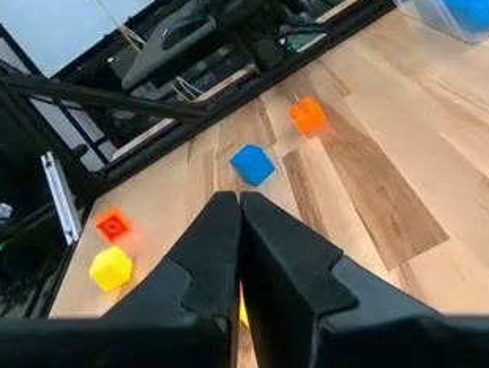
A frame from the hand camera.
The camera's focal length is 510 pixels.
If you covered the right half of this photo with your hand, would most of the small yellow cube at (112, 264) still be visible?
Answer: Yes
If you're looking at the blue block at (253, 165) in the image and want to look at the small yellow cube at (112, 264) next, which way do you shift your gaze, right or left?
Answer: Left
